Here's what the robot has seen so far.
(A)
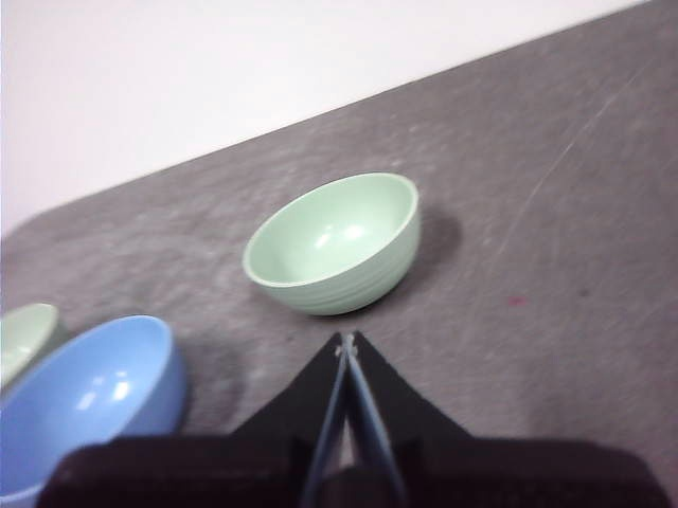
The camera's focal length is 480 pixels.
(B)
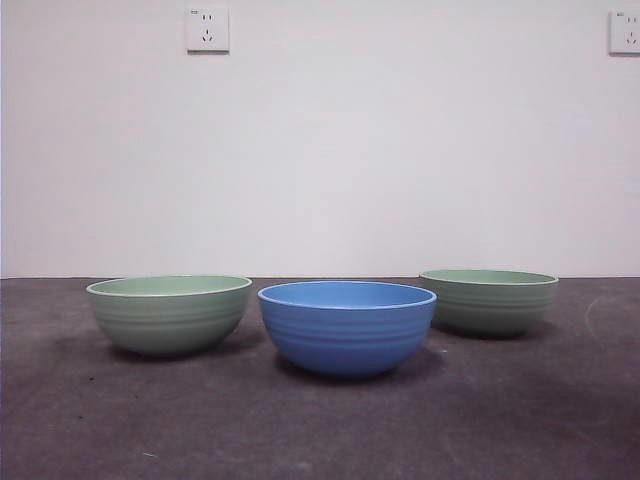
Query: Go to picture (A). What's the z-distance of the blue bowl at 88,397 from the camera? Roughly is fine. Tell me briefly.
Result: 36cm or so.
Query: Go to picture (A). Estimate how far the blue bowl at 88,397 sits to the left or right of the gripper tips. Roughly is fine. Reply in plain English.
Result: 19cm to the left to line up with the blue bowl at 88,397.
